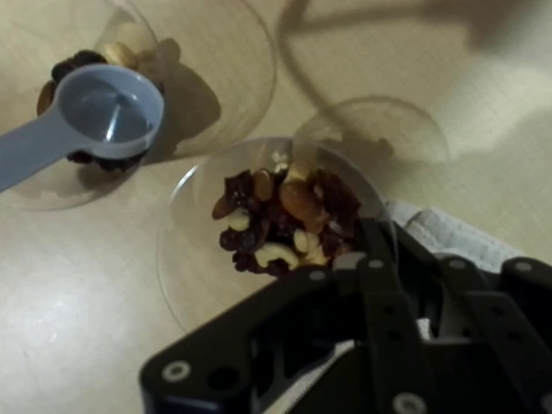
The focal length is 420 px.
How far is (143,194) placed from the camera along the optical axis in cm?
22.8

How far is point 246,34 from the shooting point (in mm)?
225

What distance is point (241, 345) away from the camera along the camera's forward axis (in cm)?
9.3

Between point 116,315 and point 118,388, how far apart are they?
39 mm

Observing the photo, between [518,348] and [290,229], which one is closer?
[518,348]

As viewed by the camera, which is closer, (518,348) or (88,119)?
(518,348)

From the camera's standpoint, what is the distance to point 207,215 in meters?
0.228

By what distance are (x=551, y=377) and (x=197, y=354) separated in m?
0.068

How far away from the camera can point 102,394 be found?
0.759 feet

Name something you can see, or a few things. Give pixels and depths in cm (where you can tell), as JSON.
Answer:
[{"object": "clear cup", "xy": [192, 241]}, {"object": "grey spoon", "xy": [60, 133], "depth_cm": 17.1}]

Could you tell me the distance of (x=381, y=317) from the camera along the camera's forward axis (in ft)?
0.309

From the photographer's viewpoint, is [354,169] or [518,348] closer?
[518,348]

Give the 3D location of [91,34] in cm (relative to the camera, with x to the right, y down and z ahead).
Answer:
(-9.4, -8.9, 22.5)

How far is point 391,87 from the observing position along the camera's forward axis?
22.6 centimetres

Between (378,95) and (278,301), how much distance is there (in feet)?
0.508

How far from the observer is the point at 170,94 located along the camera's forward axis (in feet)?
0.742

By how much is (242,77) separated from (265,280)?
0.110m

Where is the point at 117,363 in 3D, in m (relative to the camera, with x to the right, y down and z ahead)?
(-0.084, 0.083, 0.231)
